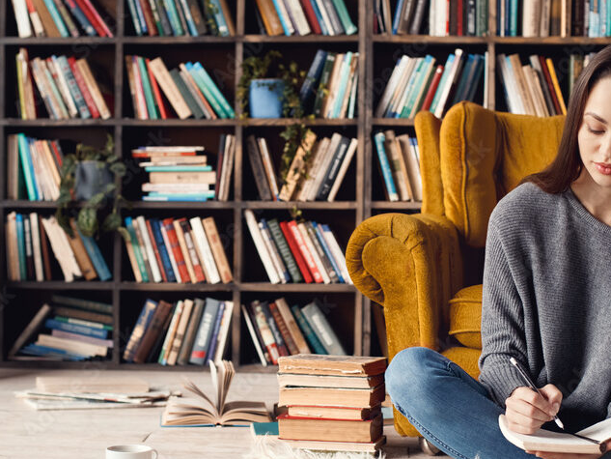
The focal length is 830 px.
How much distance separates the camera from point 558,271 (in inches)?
64.5

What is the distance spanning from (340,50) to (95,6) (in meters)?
1.02

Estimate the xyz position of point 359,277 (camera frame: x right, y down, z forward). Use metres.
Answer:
(0.14, 0.12, 2.11)

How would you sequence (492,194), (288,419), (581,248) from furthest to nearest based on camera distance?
(492,194) > (288,419) > (581,248)

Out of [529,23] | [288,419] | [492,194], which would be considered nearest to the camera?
[288,419]

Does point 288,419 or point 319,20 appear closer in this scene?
point 288,419

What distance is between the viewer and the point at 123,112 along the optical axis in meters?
3.46

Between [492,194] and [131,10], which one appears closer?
[492,194]

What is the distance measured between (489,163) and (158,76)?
59.8 inches

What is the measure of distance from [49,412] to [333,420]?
38.3 inches

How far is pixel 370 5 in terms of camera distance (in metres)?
3.24

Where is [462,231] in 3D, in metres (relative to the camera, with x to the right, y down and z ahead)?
(0.46, 0.01, 2.40)

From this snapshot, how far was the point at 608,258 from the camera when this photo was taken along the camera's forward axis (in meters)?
1.63

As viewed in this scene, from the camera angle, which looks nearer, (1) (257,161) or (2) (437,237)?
(2) (437,237)

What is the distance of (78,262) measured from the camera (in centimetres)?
338

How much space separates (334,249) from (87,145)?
119 centimetres

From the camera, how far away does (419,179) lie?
10.7 feet

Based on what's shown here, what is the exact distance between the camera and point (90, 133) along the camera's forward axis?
11.8 ft

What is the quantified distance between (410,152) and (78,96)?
4.45ft

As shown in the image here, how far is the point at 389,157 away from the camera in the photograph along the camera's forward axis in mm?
3263

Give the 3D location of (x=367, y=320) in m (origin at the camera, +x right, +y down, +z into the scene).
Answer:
(0.24, 0.36, 3.24)

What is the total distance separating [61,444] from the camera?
6.80 feet

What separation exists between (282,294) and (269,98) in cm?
83
